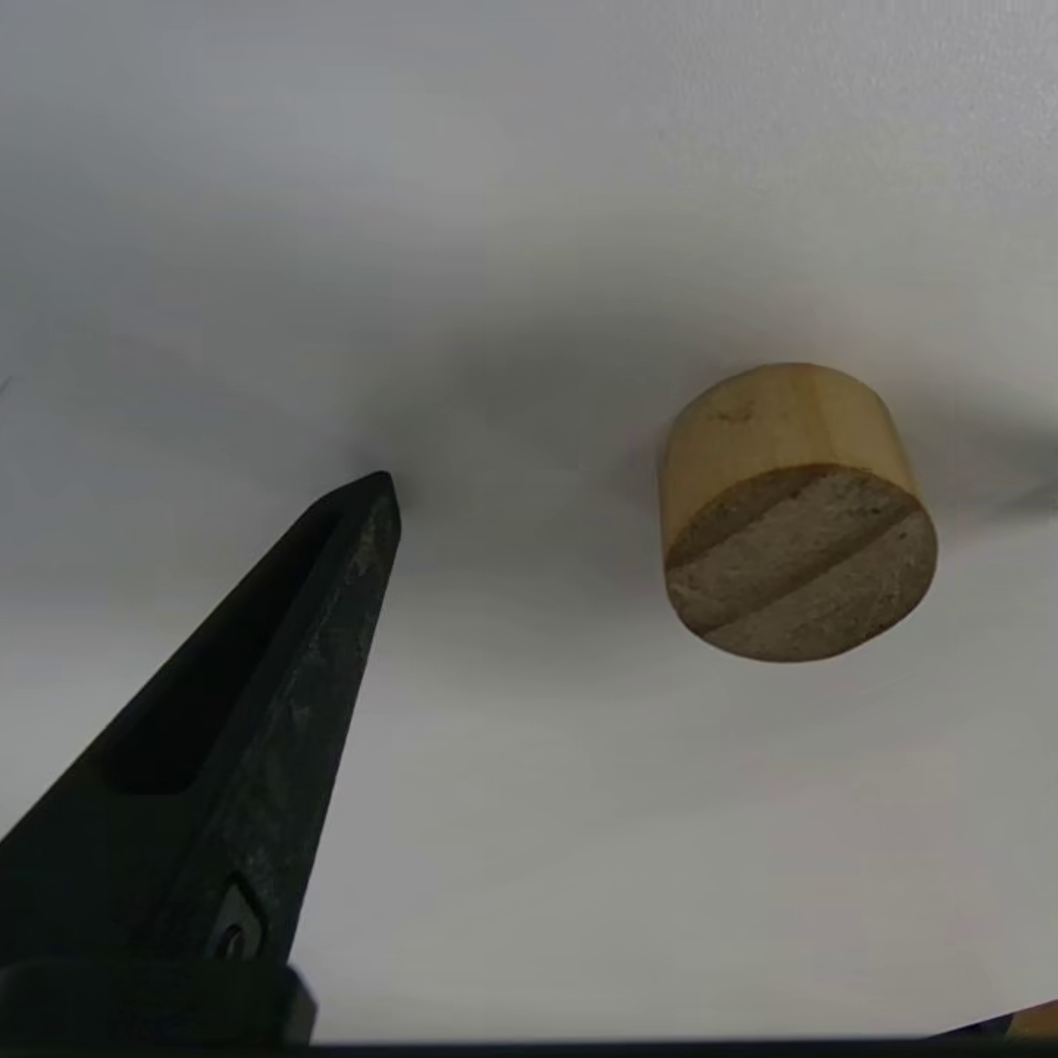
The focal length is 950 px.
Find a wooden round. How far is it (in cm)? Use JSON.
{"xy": [794, 516], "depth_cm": 10.6}
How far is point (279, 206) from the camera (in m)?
0.10
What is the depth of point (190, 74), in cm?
9.3
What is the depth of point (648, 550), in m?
0.14
